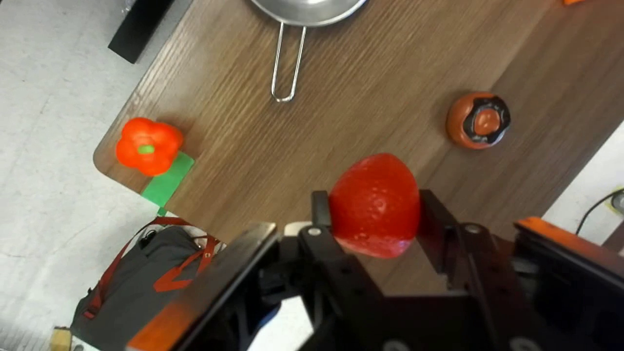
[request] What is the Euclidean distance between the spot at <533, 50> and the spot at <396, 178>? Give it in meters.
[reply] 0.322
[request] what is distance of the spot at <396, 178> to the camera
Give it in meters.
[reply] 0.159
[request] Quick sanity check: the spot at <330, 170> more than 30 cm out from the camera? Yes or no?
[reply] yes
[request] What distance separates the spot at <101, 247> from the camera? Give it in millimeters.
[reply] 1064
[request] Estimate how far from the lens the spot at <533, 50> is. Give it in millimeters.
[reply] 378
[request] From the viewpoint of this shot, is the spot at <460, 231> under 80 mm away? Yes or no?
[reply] no
